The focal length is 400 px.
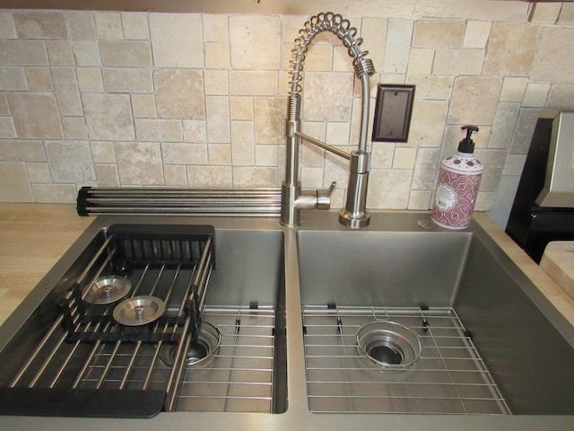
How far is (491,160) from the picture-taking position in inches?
42.9

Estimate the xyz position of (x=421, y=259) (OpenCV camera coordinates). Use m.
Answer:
(0.36, 0.11, 1.05)

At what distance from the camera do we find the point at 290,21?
93cm

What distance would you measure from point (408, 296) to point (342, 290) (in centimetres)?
18

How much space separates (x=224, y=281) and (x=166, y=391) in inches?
18.7

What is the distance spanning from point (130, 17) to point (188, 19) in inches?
5.3

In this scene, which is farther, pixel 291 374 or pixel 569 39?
pixel 569 39

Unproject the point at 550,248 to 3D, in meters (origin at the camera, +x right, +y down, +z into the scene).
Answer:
(0.59, 0.07, 0.90)

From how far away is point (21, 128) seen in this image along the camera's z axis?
1034 mm

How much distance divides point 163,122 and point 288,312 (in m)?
0.60

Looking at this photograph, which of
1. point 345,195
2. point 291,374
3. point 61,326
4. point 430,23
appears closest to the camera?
point 291,374

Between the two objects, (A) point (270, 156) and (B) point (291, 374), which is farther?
(A) point (270, 156)

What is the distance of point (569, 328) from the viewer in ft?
2.35

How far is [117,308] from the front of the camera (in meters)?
0.86

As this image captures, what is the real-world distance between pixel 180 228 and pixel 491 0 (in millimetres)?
913

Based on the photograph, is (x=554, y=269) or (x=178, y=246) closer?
(x=554, y=269)

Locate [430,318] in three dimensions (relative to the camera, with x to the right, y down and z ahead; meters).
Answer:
(0.38, 0.27, 1.05)

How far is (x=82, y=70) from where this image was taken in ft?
3.20

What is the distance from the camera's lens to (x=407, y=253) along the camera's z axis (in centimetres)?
105

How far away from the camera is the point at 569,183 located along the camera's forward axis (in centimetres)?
94

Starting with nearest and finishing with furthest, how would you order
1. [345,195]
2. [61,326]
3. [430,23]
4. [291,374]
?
1. [291,374]
2. [61,326]
3. [430,23]
4. [345,195]

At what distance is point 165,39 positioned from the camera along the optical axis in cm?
95

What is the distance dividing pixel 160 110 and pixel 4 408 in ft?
2.32
